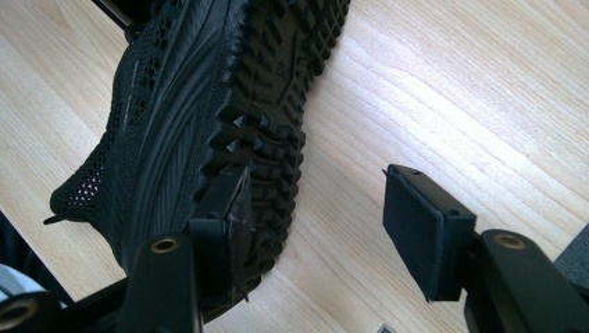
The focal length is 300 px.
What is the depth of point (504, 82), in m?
0.176
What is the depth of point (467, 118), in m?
0.176
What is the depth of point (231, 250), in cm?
6.9
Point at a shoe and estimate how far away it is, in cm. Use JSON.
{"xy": [221, 64], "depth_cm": 10.6}
